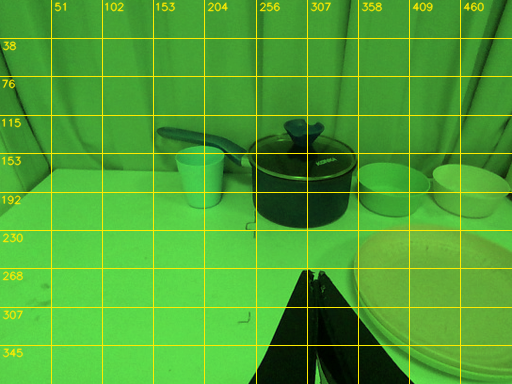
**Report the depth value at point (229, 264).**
0.500m

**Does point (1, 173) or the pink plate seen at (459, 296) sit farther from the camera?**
point (1, 173)

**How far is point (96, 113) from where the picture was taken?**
0.652m

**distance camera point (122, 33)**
0.566m

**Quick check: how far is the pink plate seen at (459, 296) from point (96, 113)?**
0.617m

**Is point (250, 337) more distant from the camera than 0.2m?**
yes

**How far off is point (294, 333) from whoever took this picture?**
0.074m

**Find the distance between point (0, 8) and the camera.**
0.553m

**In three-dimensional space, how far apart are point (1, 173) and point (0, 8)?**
0.247m

